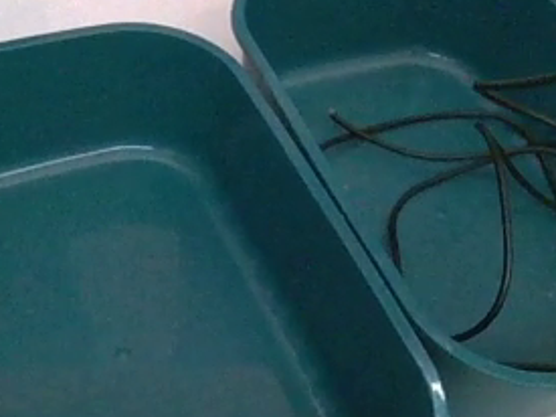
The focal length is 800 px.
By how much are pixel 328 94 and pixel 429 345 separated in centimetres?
19.9

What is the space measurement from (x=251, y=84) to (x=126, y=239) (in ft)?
0.285

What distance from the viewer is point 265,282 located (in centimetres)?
34.2

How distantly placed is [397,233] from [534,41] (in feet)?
0.415

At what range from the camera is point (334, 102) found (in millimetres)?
430

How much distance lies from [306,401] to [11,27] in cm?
26.8

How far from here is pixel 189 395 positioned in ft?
1.005

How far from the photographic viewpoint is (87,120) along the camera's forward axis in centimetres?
36.8

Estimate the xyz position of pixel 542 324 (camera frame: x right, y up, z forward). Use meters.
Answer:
(0.118, -0.052, 0.353)

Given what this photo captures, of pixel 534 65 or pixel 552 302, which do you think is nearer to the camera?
pixel 552 302

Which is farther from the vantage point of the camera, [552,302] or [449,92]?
[449,92]

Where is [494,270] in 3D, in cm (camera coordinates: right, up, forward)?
(10.0, -2.9, 37.0)

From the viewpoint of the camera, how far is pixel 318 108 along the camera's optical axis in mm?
426

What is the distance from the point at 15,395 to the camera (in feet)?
0.973

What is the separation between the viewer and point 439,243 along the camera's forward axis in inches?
14.84

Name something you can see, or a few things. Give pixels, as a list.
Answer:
- black cables (490, 156)

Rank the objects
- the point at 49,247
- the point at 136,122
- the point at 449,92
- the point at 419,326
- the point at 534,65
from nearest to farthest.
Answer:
the point at 419,326 < the point at 49,247 < the point at 136,122 < the point at 534,65 < the point at 449,92

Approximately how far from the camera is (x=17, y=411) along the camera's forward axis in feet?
0.959
